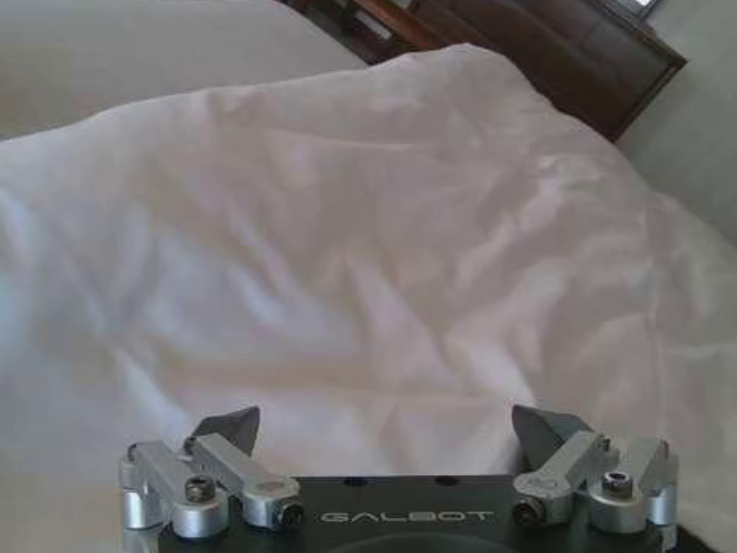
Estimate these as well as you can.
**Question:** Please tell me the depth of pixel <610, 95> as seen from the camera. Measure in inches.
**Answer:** That's 105.7 inches.

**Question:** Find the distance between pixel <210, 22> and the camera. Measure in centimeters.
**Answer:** I'd say 112.6 centimeters.

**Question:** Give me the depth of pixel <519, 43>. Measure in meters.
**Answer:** About 2.723 meters from the camera.

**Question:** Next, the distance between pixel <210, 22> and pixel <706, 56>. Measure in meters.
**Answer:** The distance is about 2.621 meters.

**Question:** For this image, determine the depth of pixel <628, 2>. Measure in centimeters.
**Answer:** Looks like 289.5 centimeters.

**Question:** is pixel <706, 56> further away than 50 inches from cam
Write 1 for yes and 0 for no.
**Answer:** 1

